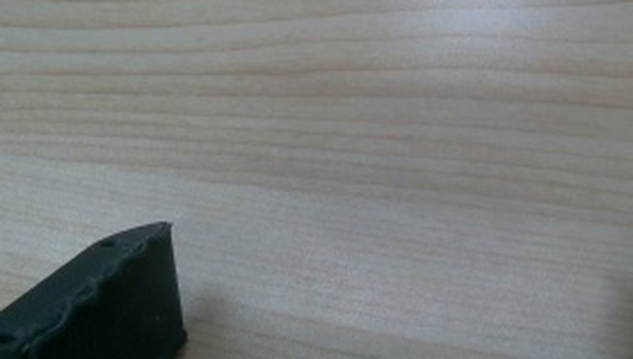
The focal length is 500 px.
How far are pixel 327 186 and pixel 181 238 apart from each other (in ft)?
0.142

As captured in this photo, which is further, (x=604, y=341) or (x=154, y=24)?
(x=154, y=24)

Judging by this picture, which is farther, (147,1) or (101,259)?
(147,1)

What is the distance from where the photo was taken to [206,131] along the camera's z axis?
0.159 m

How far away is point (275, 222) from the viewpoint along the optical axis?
0.461 ft

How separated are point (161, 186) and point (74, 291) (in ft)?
0.270

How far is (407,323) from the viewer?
4.76 inches

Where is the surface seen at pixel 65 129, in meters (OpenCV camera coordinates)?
(-0.078, -0.015, 0.168)

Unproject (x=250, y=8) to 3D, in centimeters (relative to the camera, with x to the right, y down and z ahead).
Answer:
(-2.2, -6.0, 18.2)

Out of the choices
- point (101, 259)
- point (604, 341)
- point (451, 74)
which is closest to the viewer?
point (101, 259)

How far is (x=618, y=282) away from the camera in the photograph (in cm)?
11.7

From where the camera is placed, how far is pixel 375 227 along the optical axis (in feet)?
0.442

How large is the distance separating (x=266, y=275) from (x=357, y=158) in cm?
4.2

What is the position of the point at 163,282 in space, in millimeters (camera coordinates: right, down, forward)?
(-27, 19, 92)

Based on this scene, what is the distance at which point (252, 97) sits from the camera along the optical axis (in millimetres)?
163

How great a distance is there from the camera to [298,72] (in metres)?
0.165

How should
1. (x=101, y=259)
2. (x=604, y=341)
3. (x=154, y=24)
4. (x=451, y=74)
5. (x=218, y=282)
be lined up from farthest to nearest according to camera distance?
(x=154, y=24)
(x=451, y=74)
(x=218, y=282)
(x=604, y=341)
(x=101, y=259)

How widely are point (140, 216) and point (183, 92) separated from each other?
0.044m

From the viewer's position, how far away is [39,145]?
16.6 cm

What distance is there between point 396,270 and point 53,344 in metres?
0.083

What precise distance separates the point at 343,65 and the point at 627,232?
0.098 m

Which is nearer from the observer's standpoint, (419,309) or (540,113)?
(419,309)

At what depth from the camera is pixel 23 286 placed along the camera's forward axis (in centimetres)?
14.3
